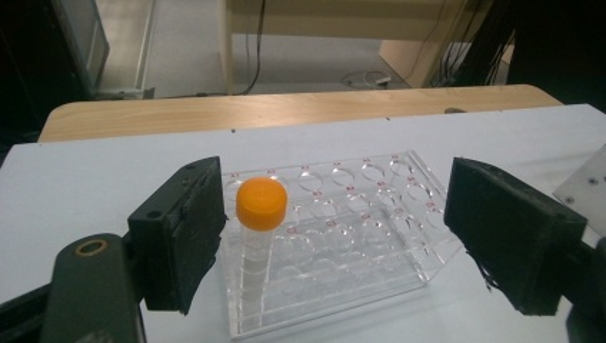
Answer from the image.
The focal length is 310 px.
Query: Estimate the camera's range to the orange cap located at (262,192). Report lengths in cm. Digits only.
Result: 12.7
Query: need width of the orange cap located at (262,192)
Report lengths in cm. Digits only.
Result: 2.0
